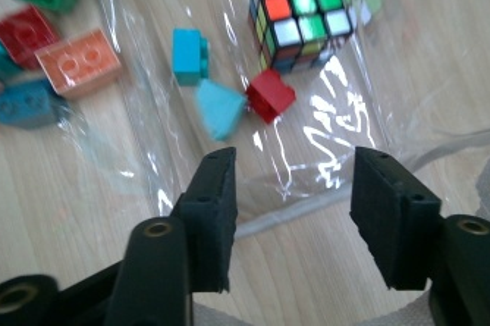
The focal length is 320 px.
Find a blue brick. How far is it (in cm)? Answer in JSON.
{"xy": [30, 106], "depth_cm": 20.6}
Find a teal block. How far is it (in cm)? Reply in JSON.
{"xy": [222, 103], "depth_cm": 22.2}
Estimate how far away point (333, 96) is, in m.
0.267
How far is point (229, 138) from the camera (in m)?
0.252
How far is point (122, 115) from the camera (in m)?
0.243
